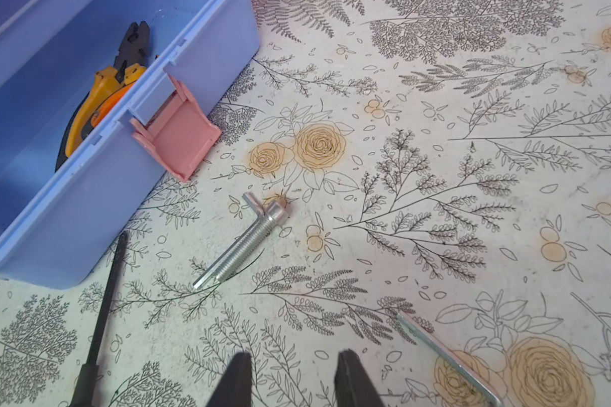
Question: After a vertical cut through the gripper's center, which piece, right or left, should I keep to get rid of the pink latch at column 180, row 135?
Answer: right

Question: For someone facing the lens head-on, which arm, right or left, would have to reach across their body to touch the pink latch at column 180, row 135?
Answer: left

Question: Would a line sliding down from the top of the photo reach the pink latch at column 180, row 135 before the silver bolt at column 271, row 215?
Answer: yes

